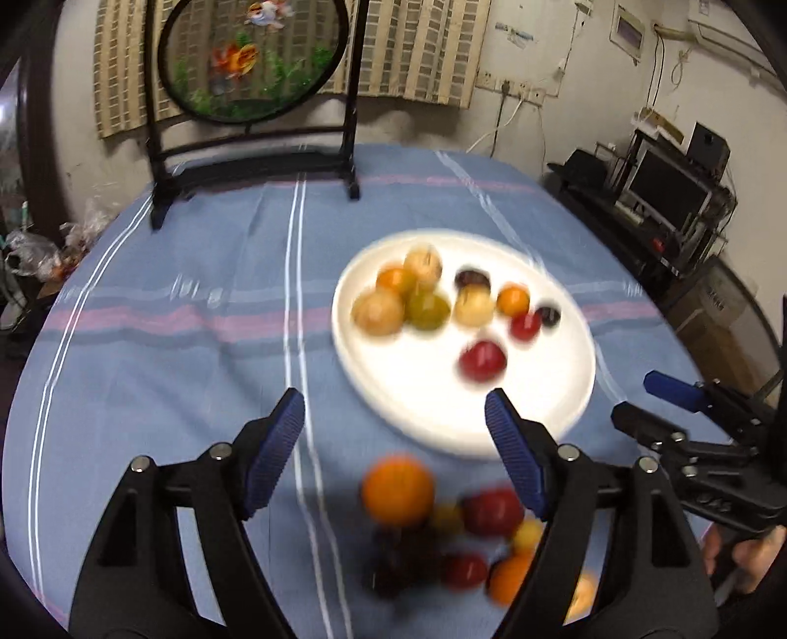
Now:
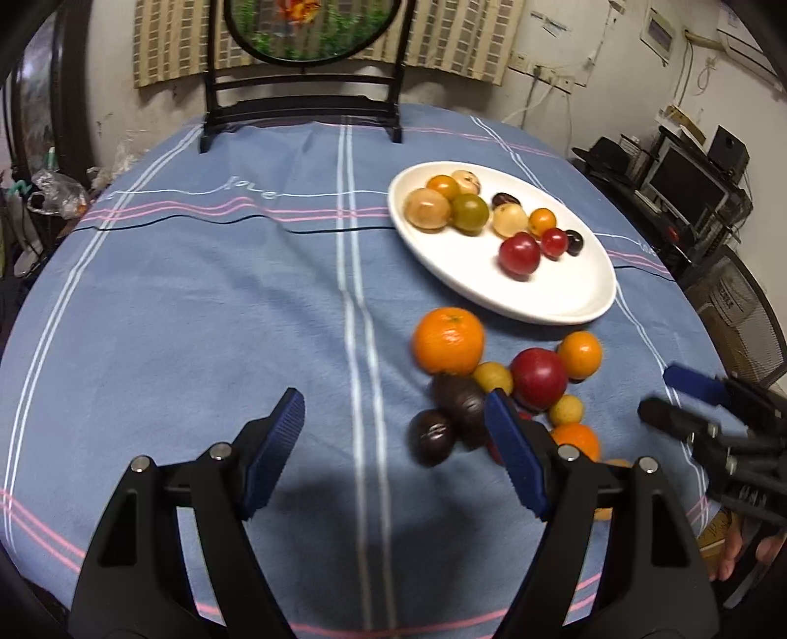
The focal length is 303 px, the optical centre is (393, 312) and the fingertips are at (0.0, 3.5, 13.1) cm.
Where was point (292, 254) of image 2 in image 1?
[238, 388]
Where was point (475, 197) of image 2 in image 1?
[433, 291]
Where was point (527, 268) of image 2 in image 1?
[493, 372]
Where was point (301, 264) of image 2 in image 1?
[247, 400]
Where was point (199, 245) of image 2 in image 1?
[149, 372]
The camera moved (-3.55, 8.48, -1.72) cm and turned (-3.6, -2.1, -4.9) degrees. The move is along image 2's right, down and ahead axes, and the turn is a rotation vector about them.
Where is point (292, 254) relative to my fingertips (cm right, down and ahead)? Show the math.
Same point in image 1: (238, 388)
Lens distortion: too large to triangulate
Depth ≈ 22.9 cm
Right of the camera ≈ -8.0 cm
Down from the camera ≈ -4.6 cm
From the fingertips = (right, down, depth) - fingertips = (-8.0, -4.6, 22.9) - (0.0, 3.5, 13.1) = (-8.0, -8.1, 9.8) cm
Would the fingertips close on that exact spot? no
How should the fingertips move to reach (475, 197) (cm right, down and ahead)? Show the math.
Same point in image 1: (433, 291)
Lens distortion: too large to triangulate
Depth ≈ 27.8 cm
Right of the camera ≈ 8.2 cm
Down from the camera ≈ -11.4 cm
From the fingertips = (right, down, depth) - fingertips = (8.2, -11.4, 27.8) - (0.0, 3.5, 13.1) = (8.2, -14.9, 14.7) cm
Would the fingertips close on that exact spot? no
